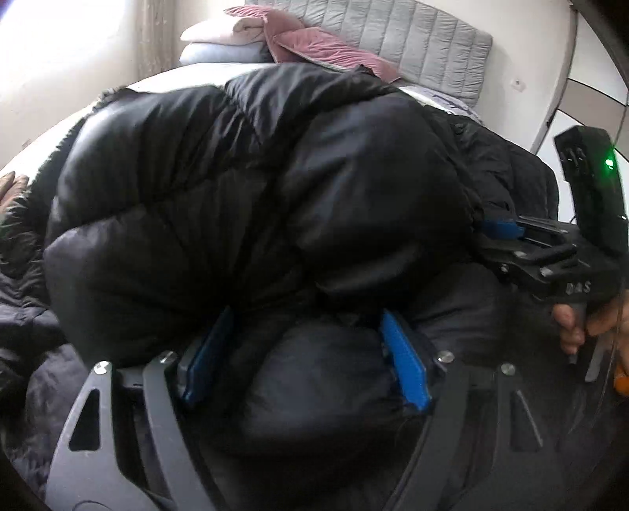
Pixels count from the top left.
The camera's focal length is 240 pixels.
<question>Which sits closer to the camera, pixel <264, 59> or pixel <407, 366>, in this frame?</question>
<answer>Pixel <407, 366></answer>
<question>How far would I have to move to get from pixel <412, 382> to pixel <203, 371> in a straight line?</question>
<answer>0.08 m</answer>
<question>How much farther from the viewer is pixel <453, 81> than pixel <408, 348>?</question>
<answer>0.89 m</answer>
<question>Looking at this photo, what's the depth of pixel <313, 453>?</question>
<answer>0.07 m</answer>
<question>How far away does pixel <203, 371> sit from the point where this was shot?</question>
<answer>0.08 m</answer>
